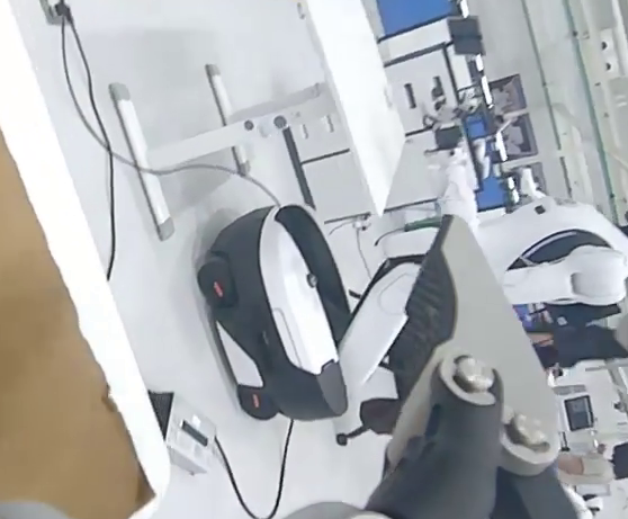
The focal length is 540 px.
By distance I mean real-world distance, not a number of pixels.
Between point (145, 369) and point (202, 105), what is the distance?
1.10 metres

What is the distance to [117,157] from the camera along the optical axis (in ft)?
4.85

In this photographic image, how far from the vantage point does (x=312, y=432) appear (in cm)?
245.1

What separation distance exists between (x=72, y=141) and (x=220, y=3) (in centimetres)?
142.4

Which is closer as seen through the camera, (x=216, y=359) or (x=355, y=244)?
(x=216, y=359)

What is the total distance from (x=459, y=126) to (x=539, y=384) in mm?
1553

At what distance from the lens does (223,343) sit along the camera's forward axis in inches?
71.76

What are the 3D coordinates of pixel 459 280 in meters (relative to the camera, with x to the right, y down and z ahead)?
(0.027, 0.004, 0.113)

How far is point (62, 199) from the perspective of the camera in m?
0.41

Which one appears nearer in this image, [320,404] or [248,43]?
[320,404]

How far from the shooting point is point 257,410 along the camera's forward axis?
1901mm

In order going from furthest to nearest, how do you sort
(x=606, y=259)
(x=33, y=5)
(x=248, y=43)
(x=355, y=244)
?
(x=355, y=244) > (x=248, y=43) > (x=606, y=259) > (x=33, y=5)

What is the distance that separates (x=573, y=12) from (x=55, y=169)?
6489mm

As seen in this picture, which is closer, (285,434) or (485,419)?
(485,419)

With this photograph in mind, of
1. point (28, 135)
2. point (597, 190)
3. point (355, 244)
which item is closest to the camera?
point (28, 135)

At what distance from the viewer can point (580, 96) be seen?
6.08 meters

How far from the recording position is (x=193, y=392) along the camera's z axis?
1.66m

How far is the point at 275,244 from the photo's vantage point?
1.72 metres

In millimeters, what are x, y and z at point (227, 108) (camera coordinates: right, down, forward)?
(-349, -638, 2226)

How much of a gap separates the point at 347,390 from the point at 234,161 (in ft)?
3.23

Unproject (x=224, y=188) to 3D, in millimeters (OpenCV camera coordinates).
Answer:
(-337, -274, 2079)

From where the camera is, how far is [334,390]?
183.0 centimetres

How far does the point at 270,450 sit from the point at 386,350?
59.6 centimetres
